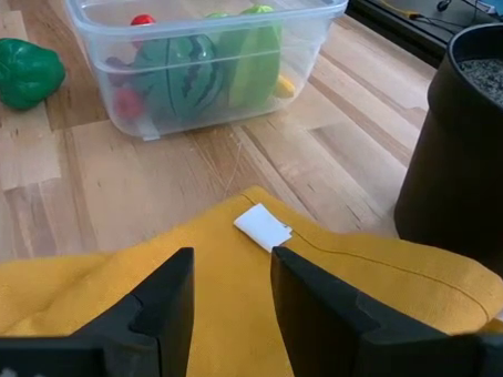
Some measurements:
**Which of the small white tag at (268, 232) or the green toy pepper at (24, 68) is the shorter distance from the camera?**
small white tag

